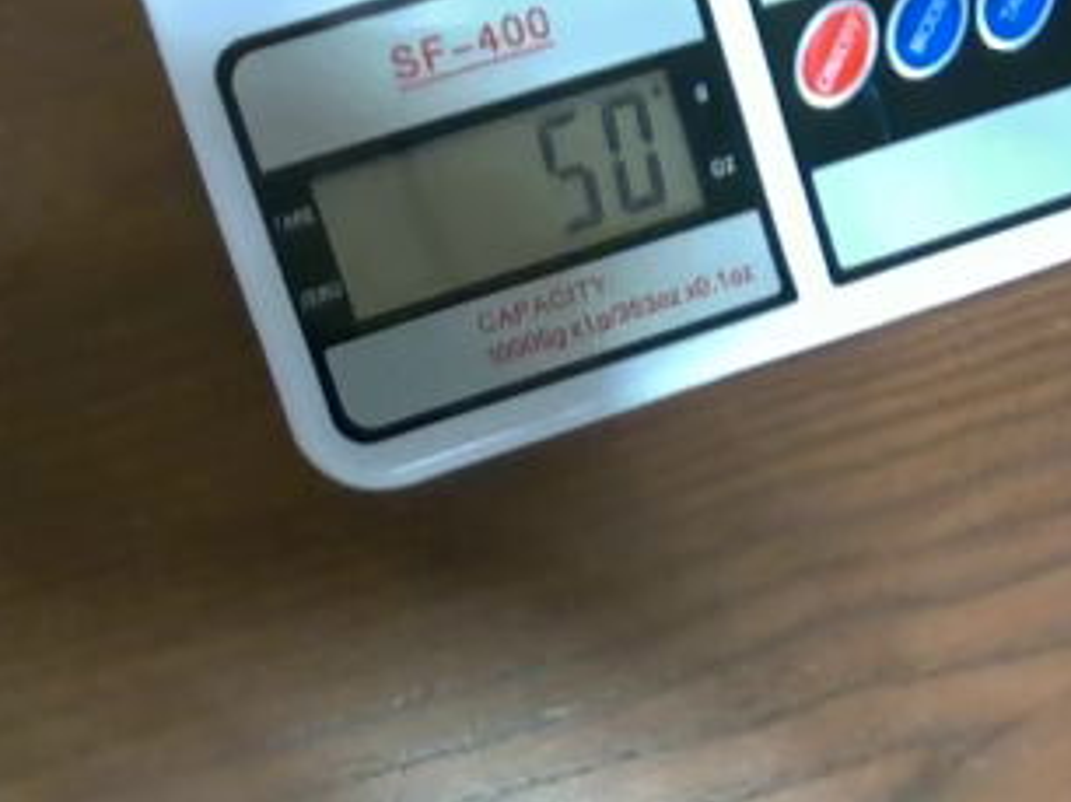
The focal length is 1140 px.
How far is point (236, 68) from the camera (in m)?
0.146
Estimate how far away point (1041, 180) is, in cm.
16.6
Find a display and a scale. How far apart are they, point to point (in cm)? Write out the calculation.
Display: at (565, 176), depth: about 15.4 cm
Scale: at (624, 131), depth: about 15.5 cm
Offset in the image plane: about 1.0 cm
Depth offset = 15.5 - 15.4 = 0.1 cm
Straight-line distance = sqrt(offset in the image plane^2 + depth offset^2) = sqrt(1.0^2 + 0.1^2) = 1.0 cm
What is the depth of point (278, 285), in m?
0.149
